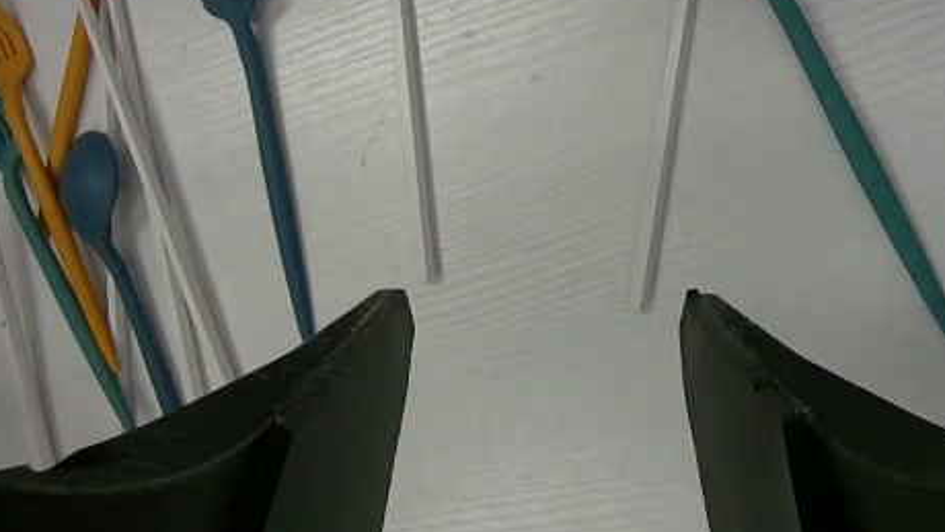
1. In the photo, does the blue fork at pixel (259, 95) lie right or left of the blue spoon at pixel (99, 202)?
right
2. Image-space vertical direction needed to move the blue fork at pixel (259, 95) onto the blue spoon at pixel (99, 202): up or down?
down
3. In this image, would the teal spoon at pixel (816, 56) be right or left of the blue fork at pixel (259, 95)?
right
